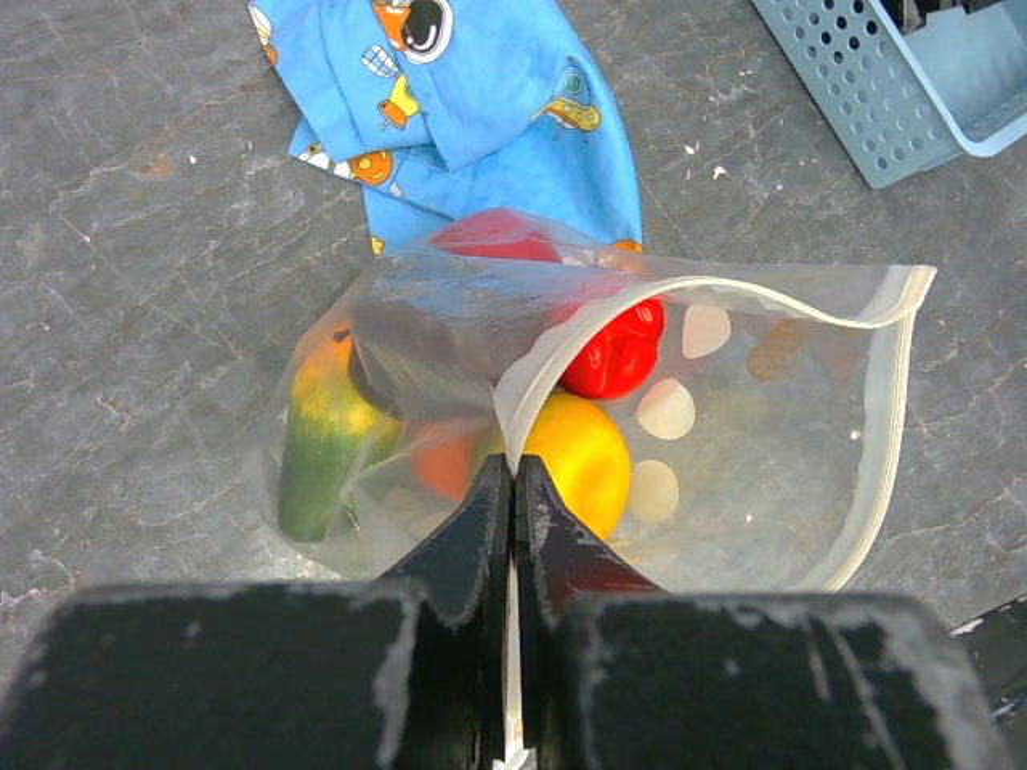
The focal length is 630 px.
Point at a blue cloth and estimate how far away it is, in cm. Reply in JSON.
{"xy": [466, 97], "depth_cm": 35.7}
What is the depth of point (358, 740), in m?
0.03
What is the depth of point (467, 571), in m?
0.08
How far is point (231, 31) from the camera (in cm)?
37.0
